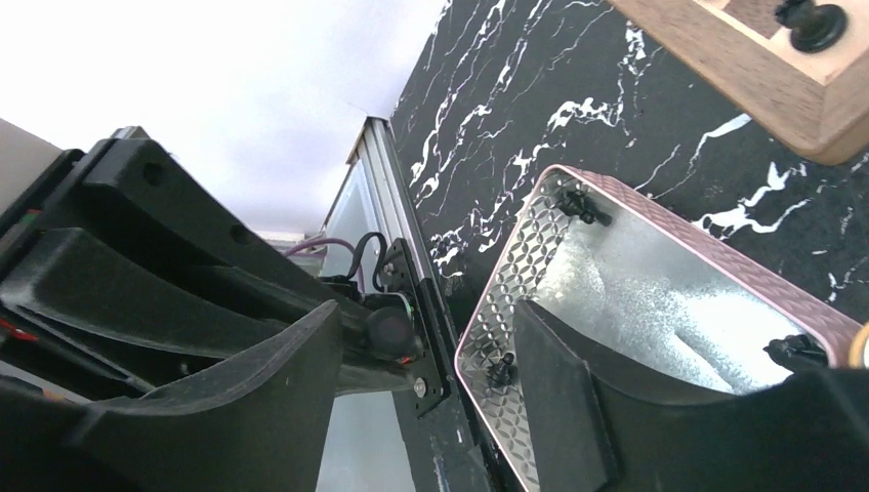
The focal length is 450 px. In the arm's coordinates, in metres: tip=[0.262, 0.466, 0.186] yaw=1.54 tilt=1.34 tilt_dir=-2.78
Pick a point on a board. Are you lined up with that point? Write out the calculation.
Board: pixel (800, 92)
Going straight down, the gripper lands at: (692, 324)
Gap right in the picture ≈ 0.072 m
Gap up in the picture ≈ 0.088 m
Picture right, in the arm's axes = (cos(yaw), sin(yaw)) = (cos(1.54), sin(1.54)) = (0.031, 1.000)
Picture up, in the arm's axes = (-sin(yaw), cos(yaw)) = (-1.000, 0.031)
Move = gap right × picture right + gap up × picture up = 0.072 × (0.031, 1.000) + 0.088 × (-1.000, 0.031) = (-0.086, 0.075) m
Goal = tip + move = (0.262, 0.466) + (-0.086, 0.075) = (0.176, 0.541) m
Distance to move = √((-0.086)² + 0.075²) = 0.114 m
Lined up (within 0.02 m)? 0.114 ≥ 0.02, so no
